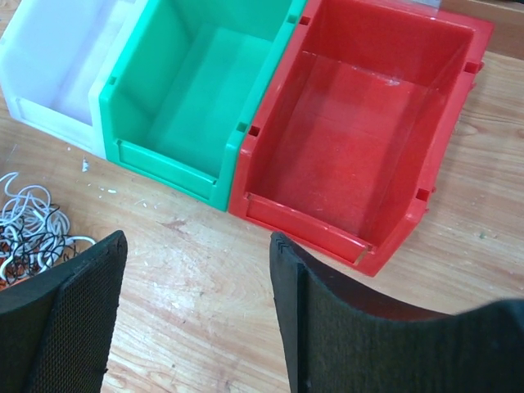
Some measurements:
gripper approach distance the white bin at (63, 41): 269 mm
hand lateral shift for the white bin: Left: 148 mm
